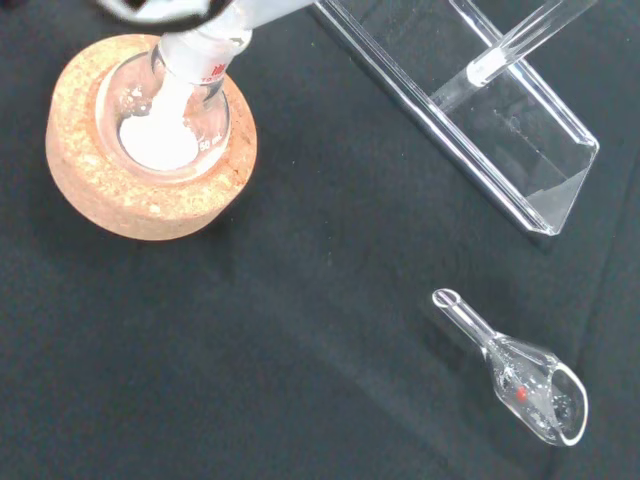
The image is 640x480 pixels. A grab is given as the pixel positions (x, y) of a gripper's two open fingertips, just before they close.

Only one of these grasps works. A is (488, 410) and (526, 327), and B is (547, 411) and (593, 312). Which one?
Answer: A

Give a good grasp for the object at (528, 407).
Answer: [[487, 397], [520, 330]]

